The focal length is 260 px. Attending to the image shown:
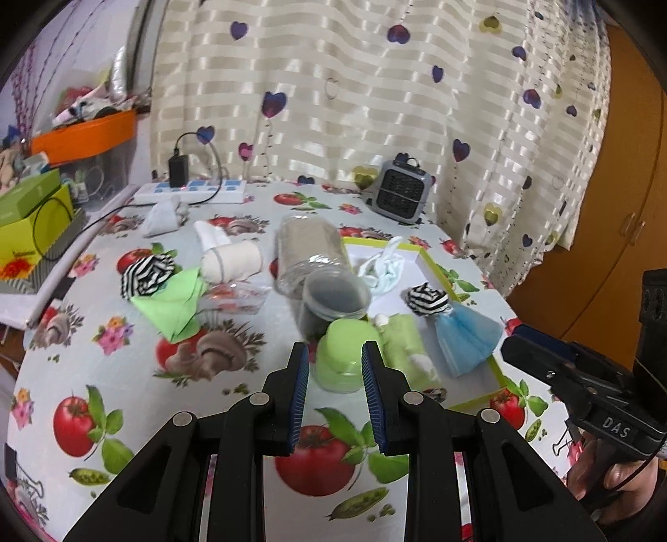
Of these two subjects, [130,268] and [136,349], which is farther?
[130,268]

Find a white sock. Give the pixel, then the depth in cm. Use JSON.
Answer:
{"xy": [165, 217], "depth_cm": 33.8}

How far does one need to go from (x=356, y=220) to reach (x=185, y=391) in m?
0.450

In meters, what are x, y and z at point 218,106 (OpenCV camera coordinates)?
(-0.257, -0.397, 0.433)

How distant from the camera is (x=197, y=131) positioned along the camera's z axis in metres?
0.454

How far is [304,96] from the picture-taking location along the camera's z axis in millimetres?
452

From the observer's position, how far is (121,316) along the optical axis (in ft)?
0.749

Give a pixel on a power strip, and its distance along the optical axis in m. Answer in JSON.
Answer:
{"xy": [195, 192], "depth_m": 0.448}

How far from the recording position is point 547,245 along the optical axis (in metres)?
0.731

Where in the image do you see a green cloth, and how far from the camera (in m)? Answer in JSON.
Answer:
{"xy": [175, 306], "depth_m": 0.247}

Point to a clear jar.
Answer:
[316,267]

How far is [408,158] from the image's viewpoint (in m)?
0.619

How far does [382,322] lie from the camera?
273 millimetres

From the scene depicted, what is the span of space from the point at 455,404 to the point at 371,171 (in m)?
0.586

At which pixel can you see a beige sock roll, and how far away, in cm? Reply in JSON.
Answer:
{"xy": [234, 260], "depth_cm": 28.6}

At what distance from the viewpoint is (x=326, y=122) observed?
0.514m

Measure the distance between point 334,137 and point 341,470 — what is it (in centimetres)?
63.1

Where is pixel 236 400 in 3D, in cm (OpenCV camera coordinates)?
(-8.7, 10.6, 20.4)

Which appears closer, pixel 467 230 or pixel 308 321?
pixel 308 321

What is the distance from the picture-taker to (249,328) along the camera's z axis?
0.268 m

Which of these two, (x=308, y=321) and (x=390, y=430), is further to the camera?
(x=308, y=321)

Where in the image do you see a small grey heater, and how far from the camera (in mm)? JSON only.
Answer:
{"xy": [399, 192], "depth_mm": 533}

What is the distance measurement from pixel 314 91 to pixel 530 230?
86.0 cm
